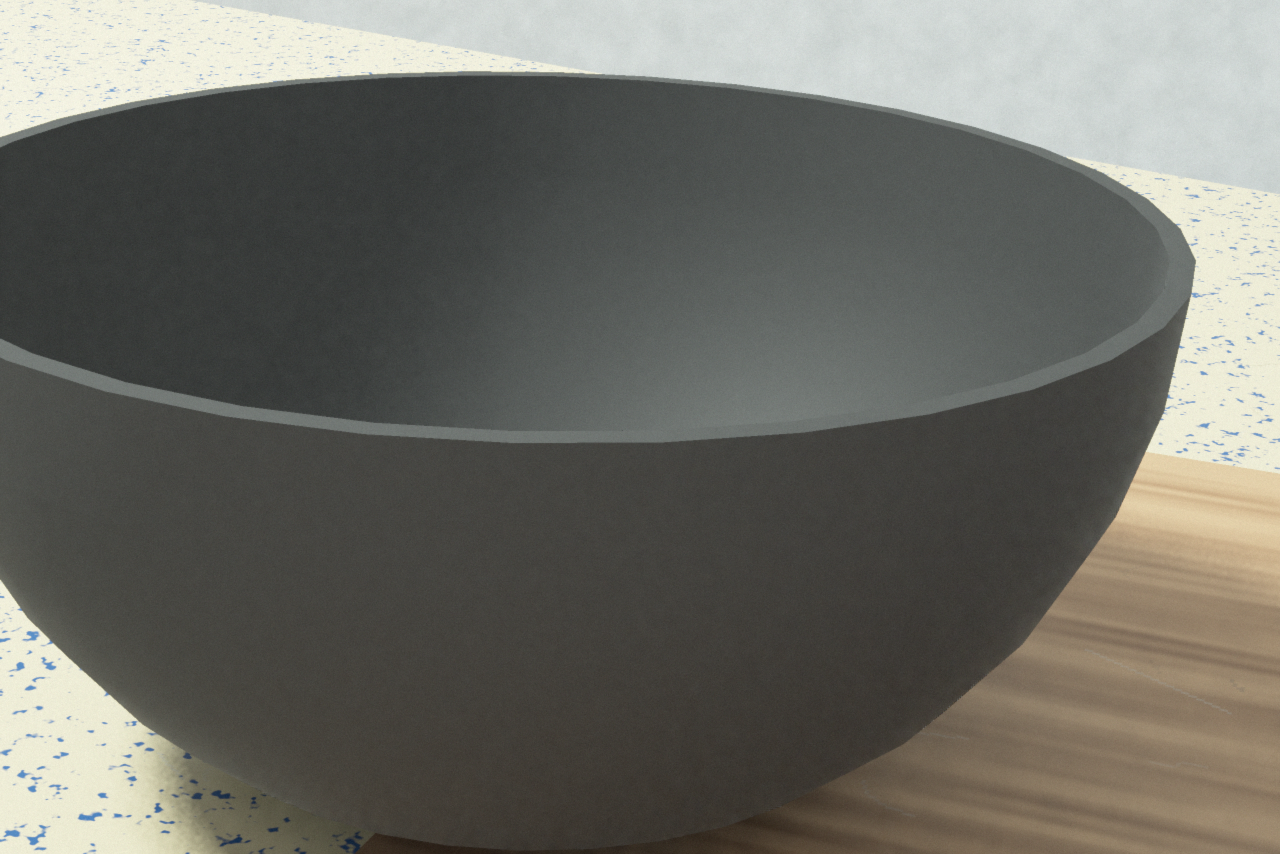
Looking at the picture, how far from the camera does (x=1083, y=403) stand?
9.36 inches

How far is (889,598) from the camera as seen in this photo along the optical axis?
232 millimetres

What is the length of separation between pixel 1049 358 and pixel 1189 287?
51mm

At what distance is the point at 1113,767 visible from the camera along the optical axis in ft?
0.987

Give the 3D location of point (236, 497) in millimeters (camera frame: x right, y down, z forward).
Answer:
(-38, 7, 219)

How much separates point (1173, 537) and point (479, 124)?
128 mm

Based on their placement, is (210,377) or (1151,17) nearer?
(210,377)

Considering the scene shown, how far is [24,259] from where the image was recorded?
12.23 inches

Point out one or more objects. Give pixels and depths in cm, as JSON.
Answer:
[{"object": "bowl", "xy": [558, 557], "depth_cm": 21.7}]

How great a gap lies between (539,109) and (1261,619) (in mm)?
132

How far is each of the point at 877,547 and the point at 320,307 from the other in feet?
0.475

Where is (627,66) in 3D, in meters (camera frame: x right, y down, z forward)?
(-0.021, -0.606, 3.927)

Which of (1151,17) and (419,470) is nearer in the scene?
(419,470)

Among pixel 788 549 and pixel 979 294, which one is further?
pixel 979 294

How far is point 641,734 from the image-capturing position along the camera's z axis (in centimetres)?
23.4

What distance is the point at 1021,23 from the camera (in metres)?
3.735

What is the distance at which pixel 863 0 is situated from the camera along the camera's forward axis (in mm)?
3787

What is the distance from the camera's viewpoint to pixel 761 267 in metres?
0.353
